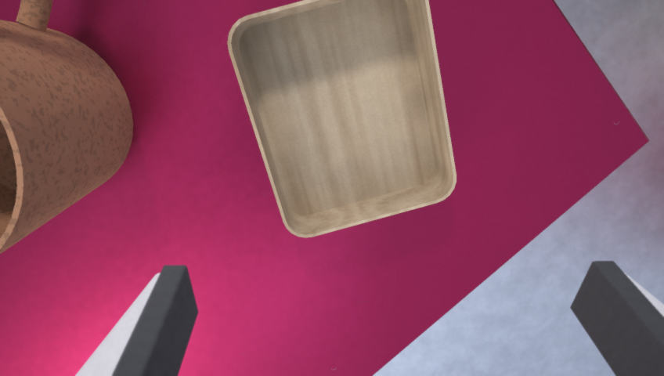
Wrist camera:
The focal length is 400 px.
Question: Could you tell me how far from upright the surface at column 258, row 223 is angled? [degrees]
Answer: 90°

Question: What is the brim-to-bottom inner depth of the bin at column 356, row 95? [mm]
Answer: 27 mm

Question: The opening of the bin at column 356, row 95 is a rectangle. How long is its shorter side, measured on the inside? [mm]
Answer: 85 mm

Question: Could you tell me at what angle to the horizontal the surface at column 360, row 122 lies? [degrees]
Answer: 0°

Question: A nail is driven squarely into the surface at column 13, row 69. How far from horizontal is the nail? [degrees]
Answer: 1°

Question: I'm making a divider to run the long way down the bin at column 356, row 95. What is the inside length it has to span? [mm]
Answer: 101 mm

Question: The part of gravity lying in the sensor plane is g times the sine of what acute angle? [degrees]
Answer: 18°

